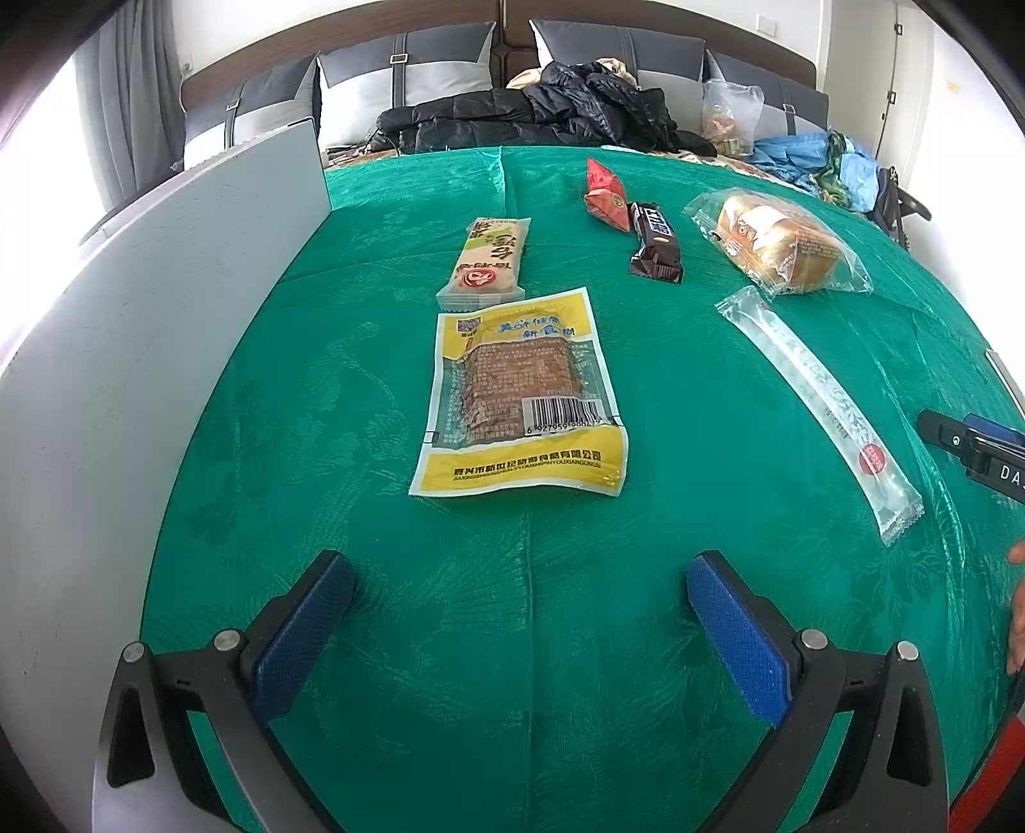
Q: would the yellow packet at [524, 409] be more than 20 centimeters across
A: no
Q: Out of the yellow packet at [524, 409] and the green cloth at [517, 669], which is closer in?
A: It's the green cloth.
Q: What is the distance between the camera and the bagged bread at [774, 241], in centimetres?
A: Approximately 18.0 centimeters.
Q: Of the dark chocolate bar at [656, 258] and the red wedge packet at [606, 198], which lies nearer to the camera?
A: The dark chocolate bar is in front.
